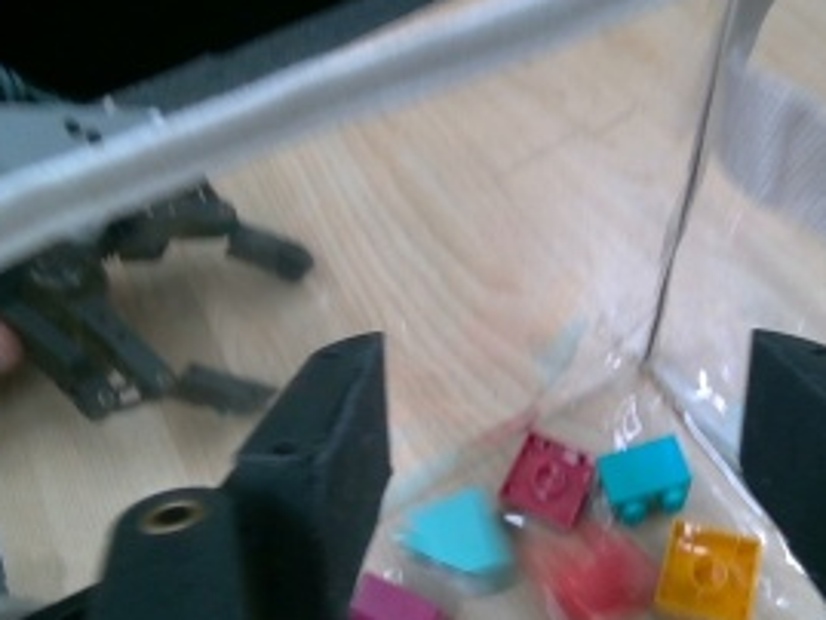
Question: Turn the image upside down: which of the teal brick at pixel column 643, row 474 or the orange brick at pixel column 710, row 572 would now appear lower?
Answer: the teal brick

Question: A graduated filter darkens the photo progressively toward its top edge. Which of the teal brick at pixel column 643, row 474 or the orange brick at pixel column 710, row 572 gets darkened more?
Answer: the teal brick

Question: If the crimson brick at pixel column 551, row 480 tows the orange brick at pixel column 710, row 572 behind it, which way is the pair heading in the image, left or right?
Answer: left

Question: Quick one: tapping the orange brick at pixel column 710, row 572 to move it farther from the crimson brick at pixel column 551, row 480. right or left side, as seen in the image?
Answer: left

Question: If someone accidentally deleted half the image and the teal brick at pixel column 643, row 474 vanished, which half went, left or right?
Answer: right

